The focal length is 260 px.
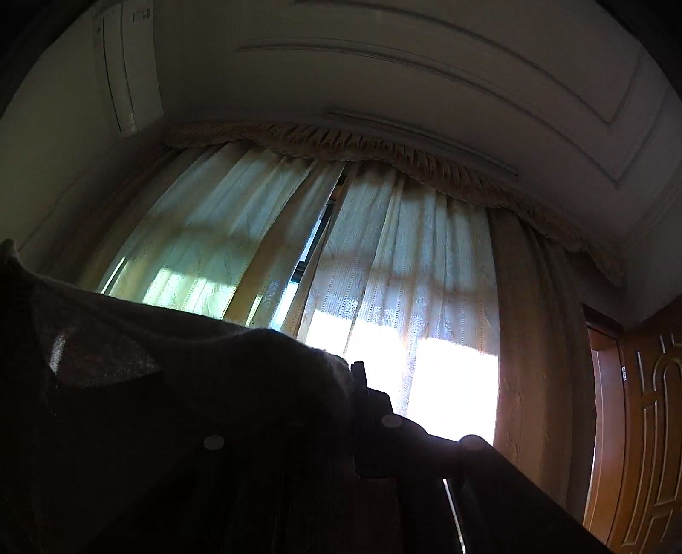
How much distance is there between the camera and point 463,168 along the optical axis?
1.047 meters

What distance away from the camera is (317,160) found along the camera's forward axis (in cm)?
107.7

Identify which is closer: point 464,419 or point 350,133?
point 464,419

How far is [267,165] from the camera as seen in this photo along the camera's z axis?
1.062m

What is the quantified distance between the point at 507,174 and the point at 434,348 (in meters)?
1.095

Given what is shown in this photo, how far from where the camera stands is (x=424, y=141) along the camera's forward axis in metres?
1.107

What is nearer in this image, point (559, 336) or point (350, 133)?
point (559, 336)

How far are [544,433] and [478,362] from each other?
360 millimetres

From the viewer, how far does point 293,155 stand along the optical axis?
1.074m

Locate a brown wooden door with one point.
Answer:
[640, 426]

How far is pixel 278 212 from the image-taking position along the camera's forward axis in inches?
36.00

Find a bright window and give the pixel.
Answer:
[448,375]

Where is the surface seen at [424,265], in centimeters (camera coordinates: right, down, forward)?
(26.6, -12.0, 85.1)

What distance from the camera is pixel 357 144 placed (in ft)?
3.518

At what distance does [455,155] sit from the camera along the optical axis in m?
1.095

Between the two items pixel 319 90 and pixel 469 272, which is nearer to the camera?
pixel 469 272

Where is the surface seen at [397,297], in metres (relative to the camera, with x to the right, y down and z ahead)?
(0.161, -0.010, 0.793)

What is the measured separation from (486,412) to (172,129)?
1983 millimetres

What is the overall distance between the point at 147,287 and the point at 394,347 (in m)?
0.846
